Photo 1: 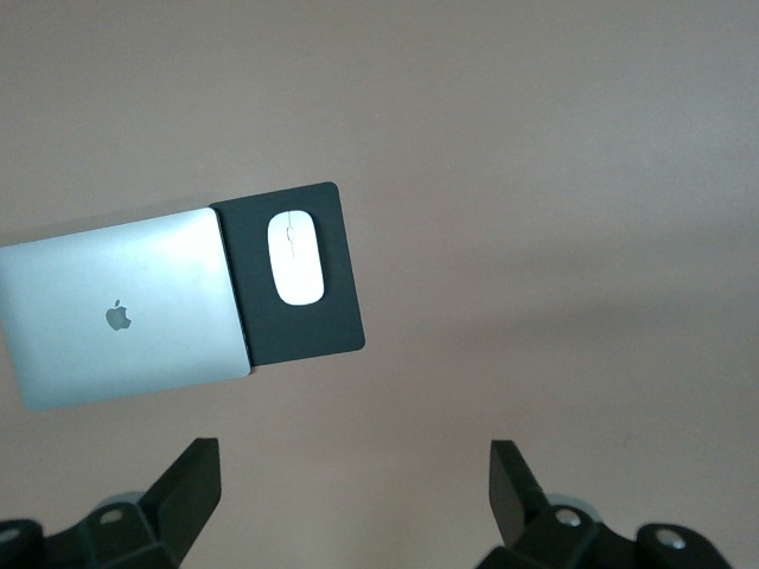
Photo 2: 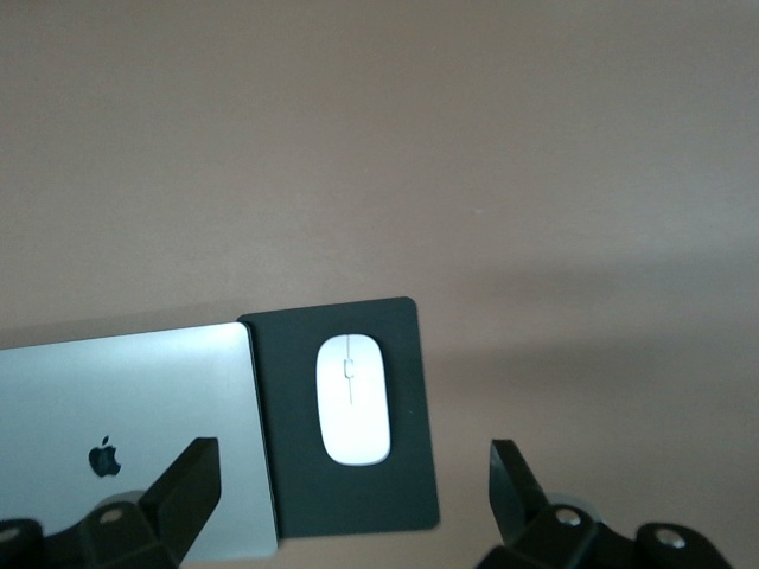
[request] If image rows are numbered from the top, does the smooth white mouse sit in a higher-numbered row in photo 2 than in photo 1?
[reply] Yes
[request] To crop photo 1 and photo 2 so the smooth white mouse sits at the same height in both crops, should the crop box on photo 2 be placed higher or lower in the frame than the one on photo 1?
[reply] Lower
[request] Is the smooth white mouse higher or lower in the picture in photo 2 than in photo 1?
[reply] Lower
